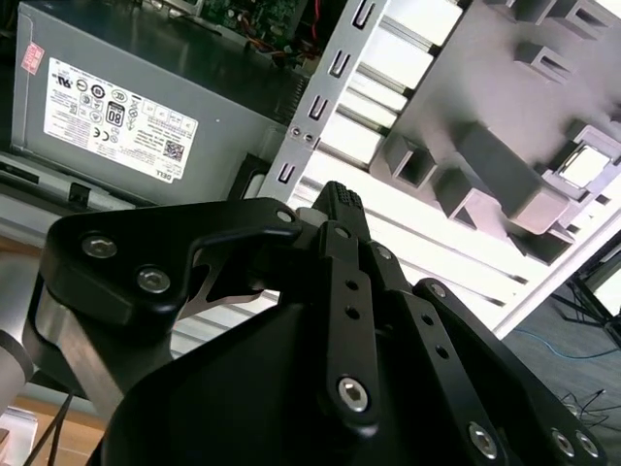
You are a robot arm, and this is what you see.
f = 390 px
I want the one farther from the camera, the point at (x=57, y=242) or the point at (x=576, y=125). the point at (x=576, y=125)
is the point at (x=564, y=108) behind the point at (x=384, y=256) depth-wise yes
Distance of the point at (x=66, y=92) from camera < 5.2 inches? no
